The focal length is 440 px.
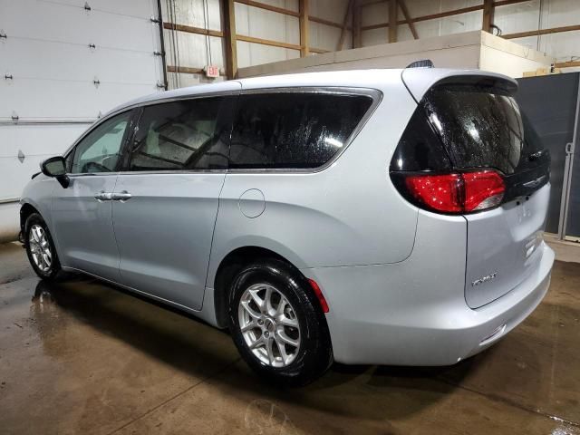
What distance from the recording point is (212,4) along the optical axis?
36.0 ft

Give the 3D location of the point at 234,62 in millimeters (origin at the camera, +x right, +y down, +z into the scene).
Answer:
(-1430, -3989, 11398)

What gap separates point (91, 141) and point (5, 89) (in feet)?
12.8

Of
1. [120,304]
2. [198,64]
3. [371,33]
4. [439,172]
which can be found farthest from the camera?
[371,33]

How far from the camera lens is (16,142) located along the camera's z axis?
6.45m

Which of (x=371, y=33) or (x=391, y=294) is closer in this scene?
(x=391, y=294)

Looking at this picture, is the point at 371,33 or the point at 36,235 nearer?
the point at 36,235

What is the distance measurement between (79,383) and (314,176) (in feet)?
5.86

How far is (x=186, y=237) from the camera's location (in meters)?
2.56

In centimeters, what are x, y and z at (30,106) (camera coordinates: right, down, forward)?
(-383, -164, 656)

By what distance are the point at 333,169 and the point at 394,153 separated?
282 millimetres

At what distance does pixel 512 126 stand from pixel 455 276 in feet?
3.03

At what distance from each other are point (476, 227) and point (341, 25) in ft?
50.3

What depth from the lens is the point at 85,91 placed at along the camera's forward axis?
23.7ft

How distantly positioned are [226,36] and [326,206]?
1061 cm

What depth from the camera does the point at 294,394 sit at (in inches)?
90.7

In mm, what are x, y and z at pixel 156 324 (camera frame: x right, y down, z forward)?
(-977, 785, 3246)

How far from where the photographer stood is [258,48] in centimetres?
1246

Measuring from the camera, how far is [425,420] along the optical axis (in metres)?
2.08

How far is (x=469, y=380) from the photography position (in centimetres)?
239

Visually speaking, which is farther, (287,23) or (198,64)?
(287,23)

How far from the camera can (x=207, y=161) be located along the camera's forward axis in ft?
8.23

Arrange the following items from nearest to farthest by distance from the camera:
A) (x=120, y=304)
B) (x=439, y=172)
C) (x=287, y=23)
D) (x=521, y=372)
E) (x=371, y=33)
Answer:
1. (x=439, y=172)
2. (x=521, y=372)
3. (x=120, y=304)
4. (x=287, y=23)
5. (x=371, y=33)
